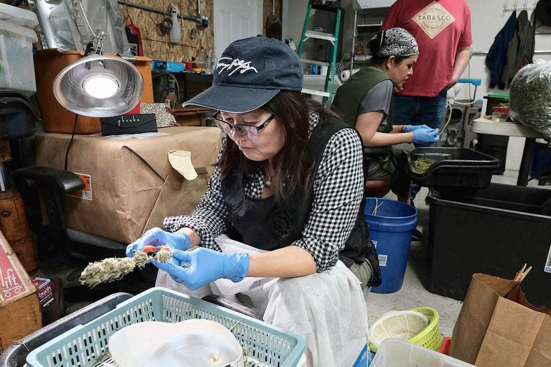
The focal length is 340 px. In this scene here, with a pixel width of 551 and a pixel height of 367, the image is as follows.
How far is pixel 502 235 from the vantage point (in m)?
1.56

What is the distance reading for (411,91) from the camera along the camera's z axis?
2.39m

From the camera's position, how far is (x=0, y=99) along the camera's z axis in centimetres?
116

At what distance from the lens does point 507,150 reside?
467 cm

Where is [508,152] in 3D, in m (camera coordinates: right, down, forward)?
(3.20, -0.43, 4.71)

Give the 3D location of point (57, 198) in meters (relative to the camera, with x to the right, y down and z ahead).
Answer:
(-0.83, 0.06, 1.29)

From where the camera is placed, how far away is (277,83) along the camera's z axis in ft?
2.91

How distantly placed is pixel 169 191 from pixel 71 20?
0.97 m

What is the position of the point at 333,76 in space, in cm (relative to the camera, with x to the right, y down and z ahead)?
(62, -114, 364)

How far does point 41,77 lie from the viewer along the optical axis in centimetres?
150

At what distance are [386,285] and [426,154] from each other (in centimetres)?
83

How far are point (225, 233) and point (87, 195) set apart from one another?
1.91 ft

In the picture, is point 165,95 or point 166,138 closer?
point 166,138

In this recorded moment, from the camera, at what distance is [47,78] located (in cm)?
149

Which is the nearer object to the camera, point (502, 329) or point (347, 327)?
point (502, 329)

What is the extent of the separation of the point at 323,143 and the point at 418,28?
182 centimetres

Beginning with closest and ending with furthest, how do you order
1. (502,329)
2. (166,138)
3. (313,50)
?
(502,329)
(166,138)
(313,50)

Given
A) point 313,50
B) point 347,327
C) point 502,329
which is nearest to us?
point 502,329

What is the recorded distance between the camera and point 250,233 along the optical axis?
113 cm

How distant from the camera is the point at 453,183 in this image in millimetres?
1700

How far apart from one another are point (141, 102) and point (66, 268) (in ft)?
3.19

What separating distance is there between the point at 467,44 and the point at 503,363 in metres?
2.40

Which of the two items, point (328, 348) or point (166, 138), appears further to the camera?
point (166, 138)
